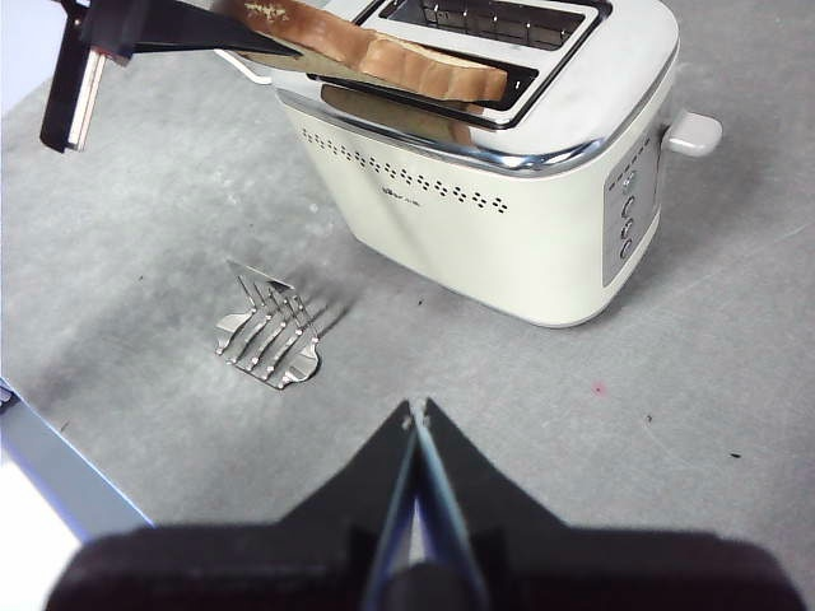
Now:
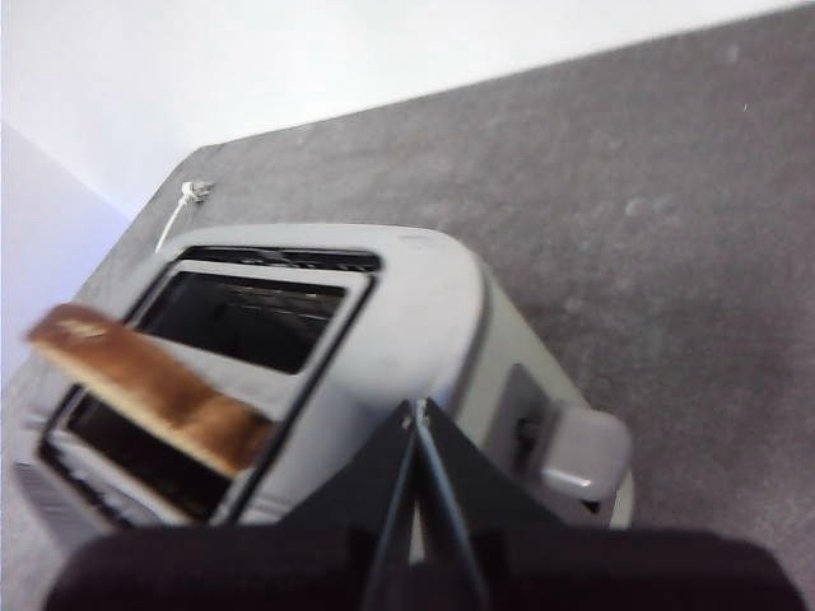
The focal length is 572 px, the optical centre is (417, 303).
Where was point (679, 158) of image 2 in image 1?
[721, 42]
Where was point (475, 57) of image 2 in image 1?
out of view
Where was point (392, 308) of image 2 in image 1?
[621, 28]
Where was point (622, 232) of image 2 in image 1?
hidden
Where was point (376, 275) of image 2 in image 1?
[604, 10]
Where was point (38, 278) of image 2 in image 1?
out of view
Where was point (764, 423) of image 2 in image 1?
[739, 205]
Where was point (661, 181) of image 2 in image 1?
[705, 55]
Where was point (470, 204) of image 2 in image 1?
hidden
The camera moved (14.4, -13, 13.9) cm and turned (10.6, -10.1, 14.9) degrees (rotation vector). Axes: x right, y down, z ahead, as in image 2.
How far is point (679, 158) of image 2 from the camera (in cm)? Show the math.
Same point in image 1: (721, 42)
Lens distortion: small
Corrected for the turn = (721, 42) rotated by (-10.6, 10.1, -14.9) degrees = (763, 59)
Parallax in y = 59 - 158 = -99 px
Pixels from centre = 59 - 303 = -244 px
Depth = (focal length × move down - pixels from centre × move ahead) / parallax = (572 × (-13) - (-244) × 13.9) / (-99) = (-7436 - (-3391.6)) / (-99) = -4044.4 / (-99) = 40.9 cm
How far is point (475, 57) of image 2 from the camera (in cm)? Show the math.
Same point in image 1: out of view, so can't triangulate
Depth by eye ≈ 61.4 cm
